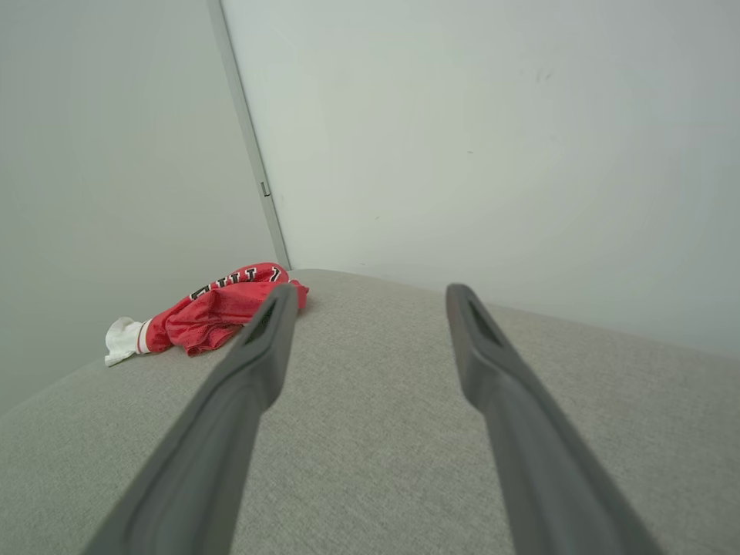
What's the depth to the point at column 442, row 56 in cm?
55.0
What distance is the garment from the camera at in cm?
43.9
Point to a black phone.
no black phone in this image
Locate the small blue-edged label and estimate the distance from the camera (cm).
not in the image
